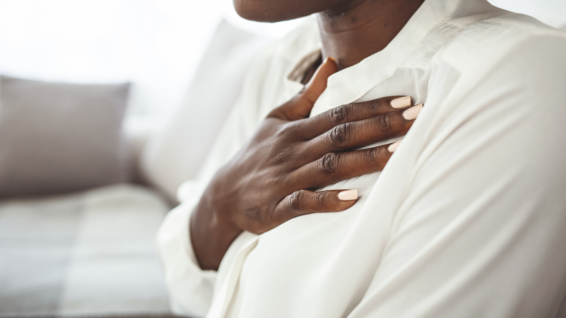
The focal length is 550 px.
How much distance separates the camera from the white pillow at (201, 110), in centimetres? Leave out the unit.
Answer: 117.3
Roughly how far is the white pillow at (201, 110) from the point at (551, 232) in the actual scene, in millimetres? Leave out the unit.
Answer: 830
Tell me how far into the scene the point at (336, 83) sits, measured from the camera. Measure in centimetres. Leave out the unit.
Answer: 61.2
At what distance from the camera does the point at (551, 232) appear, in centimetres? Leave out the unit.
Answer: 46.8
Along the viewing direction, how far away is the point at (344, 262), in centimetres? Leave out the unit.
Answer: 51.4
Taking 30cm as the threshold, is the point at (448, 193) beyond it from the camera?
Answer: yes
